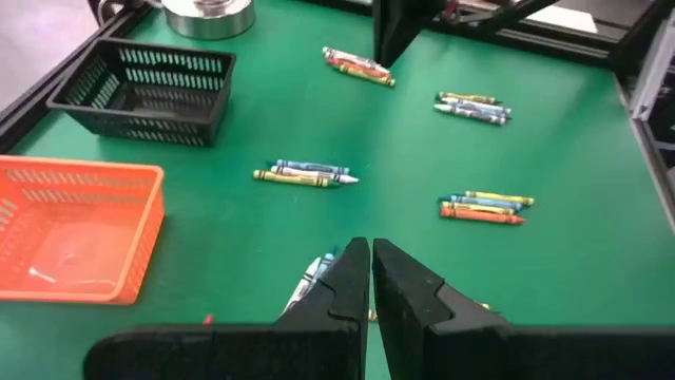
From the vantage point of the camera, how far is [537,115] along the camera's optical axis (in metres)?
0.468

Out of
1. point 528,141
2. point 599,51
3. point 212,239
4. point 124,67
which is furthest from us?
point 599,51

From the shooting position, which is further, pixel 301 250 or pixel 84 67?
pixel 84 67

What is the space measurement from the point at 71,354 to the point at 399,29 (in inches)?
14.82

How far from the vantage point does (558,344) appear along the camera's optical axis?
0.035 m

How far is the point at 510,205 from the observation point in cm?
37.2

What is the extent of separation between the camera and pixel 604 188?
16.10 inches

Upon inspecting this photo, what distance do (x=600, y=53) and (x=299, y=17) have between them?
0.489 metres

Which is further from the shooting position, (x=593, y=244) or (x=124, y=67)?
(x=124, y=67)

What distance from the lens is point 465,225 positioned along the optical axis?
35.8cm

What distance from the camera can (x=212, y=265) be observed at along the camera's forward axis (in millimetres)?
308

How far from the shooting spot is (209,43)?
0.481 metres

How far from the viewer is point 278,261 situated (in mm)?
316

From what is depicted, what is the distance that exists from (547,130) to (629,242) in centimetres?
16.6

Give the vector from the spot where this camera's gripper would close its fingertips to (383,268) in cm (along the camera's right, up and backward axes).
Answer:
(0.1, 0.0, 2.4)

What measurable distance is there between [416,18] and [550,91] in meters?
0.314

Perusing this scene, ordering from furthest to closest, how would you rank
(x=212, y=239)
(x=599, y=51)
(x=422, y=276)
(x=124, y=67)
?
1. (x=599, y=51)
2. (x=124, y=67)
3. (x=212, y=239)
4. (x=422, y=276)

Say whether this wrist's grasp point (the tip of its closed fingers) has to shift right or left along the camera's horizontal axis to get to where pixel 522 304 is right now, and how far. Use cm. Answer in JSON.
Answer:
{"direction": "right", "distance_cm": 16.0}

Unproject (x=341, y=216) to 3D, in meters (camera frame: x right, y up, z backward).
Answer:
(0.001, -0.024, -0.348)

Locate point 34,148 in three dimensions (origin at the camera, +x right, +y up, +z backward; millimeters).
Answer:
(-321, 47, -355)

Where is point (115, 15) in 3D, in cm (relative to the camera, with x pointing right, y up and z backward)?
(-31.1, 24.6, -46.7)

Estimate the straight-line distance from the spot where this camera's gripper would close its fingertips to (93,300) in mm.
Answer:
226

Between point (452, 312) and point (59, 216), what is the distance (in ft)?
1.239

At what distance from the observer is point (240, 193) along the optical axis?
0.351 meters

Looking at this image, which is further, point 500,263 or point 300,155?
point 300,155

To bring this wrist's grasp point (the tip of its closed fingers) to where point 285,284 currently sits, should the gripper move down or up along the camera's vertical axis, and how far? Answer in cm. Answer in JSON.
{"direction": "down", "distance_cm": 6.2}

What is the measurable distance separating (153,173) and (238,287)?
4.80 inches
